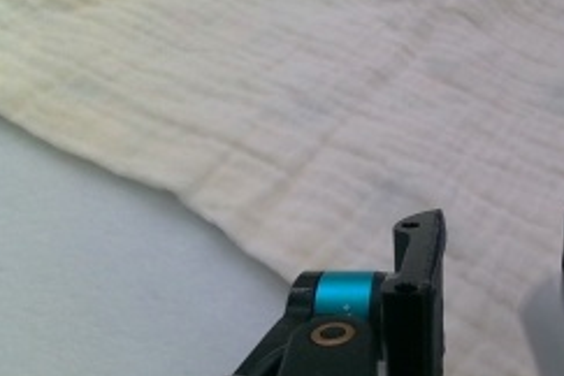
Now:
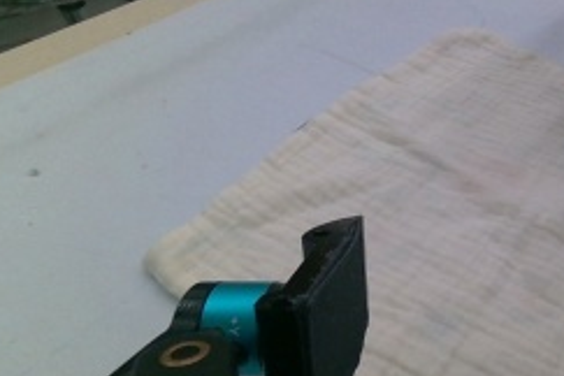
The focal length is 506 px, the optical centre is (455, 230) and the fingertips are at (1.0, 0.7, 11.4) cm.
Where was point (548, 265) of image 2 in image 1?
[457, 49]
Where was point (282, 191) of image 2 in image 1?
out of view
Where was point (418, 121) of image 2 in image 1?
out of view
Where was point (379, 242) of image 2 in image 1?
[241, 29]
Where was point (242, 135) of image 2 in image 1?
out of view
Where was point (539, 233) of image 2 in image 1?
[448, 16]
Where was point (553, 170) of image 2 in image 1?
out of view
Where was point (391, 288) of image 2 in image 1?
[247, 72]
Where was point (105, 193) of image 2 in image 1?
out of view
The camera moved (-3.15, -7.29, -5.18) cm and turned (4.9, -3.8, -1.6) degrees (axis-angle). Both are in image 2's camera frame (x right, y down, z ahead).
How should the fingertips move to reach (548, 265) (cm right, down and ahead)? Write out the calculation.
Match in image 1: (457, 49)
Lens distortion: small
Corrected for the turn = (457, 49) rotated by (-4.9, 3.8, 1.6) degrees = (494, 97)
Shift in y = 97 - 265 = -168 px
Pixels from centre = 97 - 230 = -133 px
Depth = (focal length × move down - pixels from centre × move ahead) / shift = (506 × (-7.29) - (-133) × (-5.18)) / (-168) = (-3688.74 - 688.94) / (-168) = -4377.68 / (-168) = 26.1 cm
Right of the camera = (x - centre x) × depth / focal length = (548 - 455) × 26.1 / 506 = 4.8 cm
Down from the camera = (y - centre y) × depth / focal length = (265 - 230) × 26.1 / 506 = 1.8 cm
From the fingertips = (right, down, depth) - fingertips = (4.8, 1.8, 26.1) - (1.0, 0.7, 11.4) = (3.8, 1.1, 14.7) cm
Is that point where the fingertips would close? no
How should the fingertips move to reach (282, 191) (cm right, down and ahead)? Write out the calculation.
Match in image 1: out of view, so can't triangulate
Depth by eye ≈ 28.4 cm
Right of the camera = (x - centre x) × depth / focal length = (282 - 455) × 28.4 / 506 = -9.7 cm
Down from the camera = (y - centre y) × depth / focal length = (191 - 230) × 28.4 / 506 = -2.2 cm
From the fingertips = (right, down, depth) - fingertips = (-9.7, -2.2, 28.4) - (1.0, 0.7, 11.4) = (-10.7, -2.9, 17.0) cm
Is that point where the fingertips would close? no
